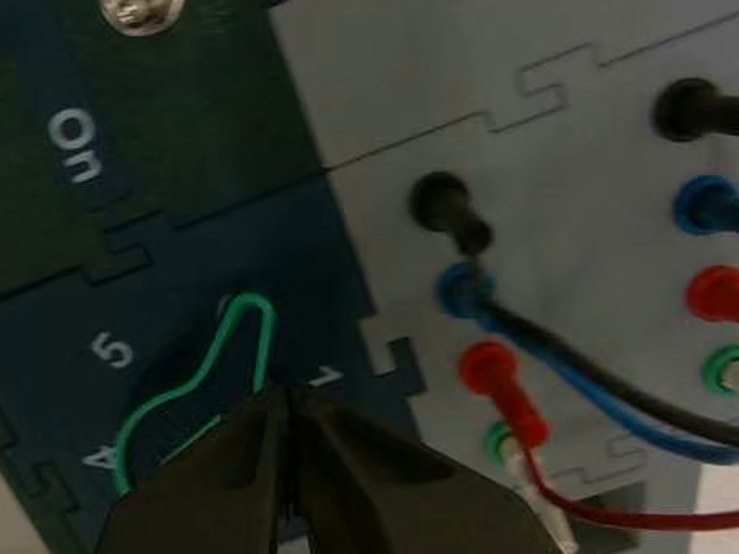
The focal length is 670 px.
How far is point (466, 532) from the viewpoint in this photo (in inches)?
3.05

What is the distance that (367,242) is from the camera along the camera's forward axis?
0.160m

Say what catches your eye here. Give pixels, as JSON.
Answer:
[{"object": "knob", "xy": [195, 385]}]

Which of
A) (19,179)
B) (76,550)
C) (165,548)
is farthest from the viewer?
(76,550)

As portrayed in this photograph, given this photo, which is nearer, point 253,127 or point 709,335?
point 253,127

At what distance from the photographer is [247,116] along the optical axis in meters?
0.146

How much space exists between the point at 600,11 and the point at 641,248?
0.180 ft

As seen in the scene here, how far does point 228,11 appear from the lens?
139mm

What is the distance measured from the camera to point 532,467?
179mm

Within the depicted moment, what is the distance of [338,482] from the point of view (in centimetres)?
9.8

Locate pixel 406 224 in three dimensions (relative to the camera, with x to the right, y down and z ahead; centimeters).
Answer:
(0.8, -1.2, 16.0)

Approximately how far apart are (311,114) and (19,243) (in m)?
0.075

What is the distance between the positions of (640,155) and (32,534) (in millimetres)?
271

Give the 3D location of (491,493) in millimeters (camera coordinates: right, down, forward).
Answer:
(15, 27, 88)

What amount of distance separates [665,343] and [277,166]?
106 mm

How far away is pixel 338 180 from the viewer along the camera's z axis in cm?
15.4

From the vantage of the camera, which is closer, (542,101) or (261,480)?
(261,480)

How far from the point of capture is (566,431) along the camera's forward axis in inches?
7.28
